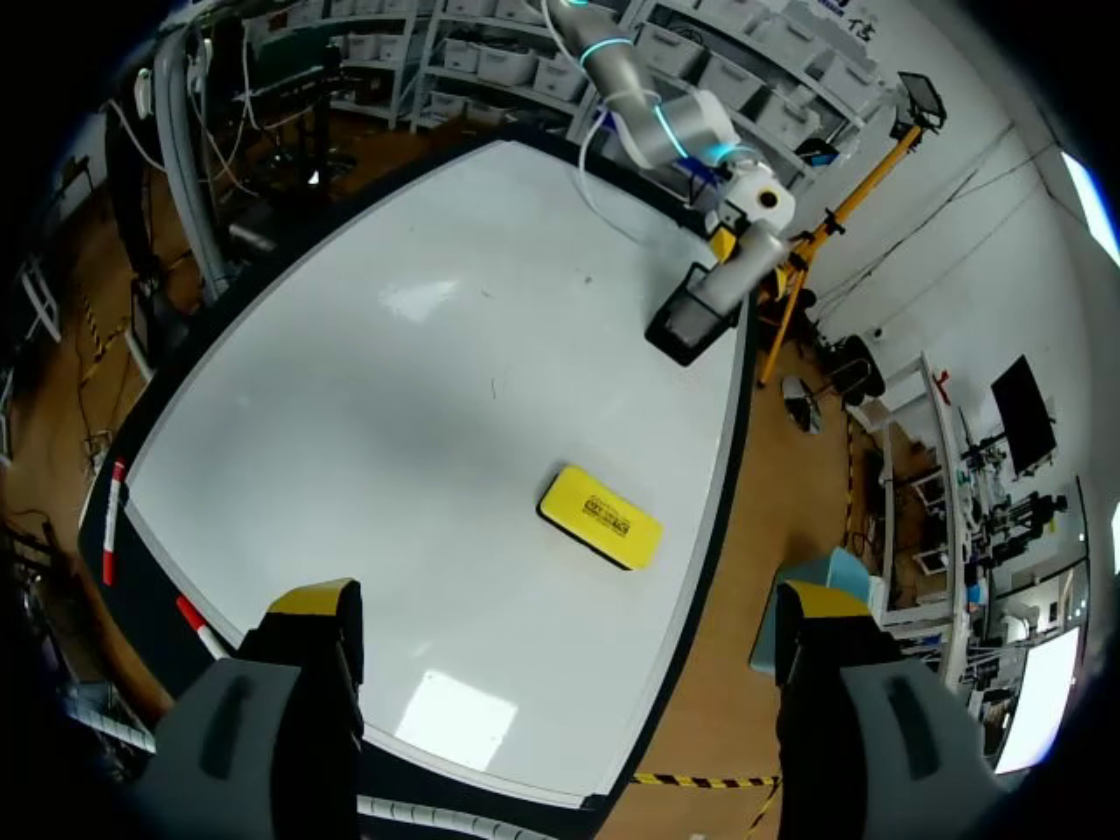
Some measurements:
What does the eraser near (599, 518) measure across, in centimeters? Approximately 5.3cm.
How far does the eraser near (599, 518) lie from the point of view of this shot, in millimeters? Approximately 315mm.
